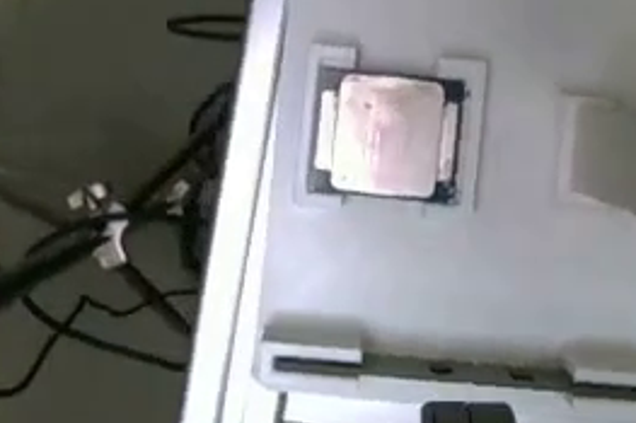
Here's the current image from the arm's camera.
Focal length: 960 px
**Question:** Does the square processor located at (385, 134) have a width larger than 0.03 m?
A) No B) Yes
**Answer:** B

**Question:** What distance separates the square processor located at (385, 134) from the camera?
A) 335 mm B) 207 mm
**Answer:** A

